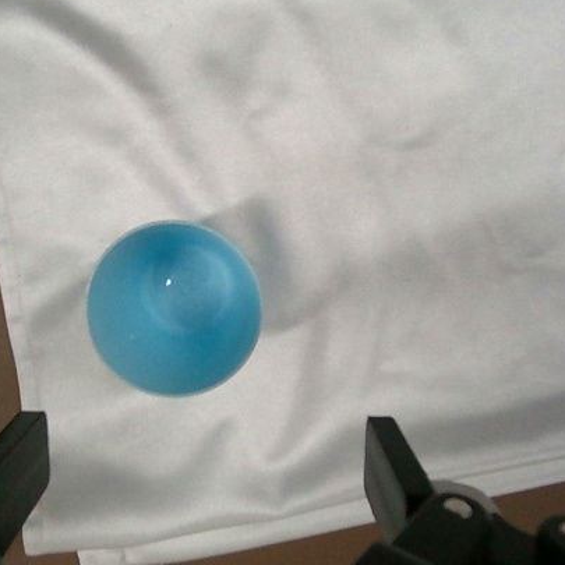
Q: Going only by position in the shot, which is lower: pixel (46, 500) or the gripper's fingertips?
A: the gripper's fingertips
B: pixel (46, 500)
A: B: pixel (46, 500)
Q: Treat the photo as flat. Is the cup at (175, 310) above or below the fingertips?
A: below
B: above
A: B: above
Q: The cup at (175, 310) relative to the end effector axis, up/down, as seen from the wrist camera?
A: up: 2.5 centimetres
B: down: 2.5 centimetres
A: A: up: 2.5 centimetres
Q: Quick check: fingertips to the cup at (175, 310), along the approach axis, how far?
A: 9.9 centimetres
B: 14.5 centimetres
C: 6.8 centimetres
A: C: 6.8 centimetres
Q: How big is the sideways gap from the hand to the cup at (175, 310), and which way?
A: left: 1.8 centimetres
